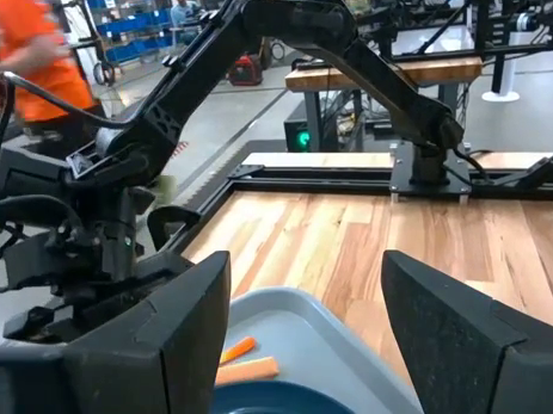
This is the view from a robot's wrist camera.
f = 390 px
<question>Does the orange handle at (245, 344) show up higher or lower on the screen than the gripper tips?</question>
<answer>lower</answer>
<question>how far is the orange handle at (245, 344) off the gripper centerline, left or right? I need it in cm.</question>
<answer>5 cm left</answer>
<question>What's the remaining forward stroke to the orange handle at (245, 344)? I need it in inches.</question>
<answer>10 in</answer>
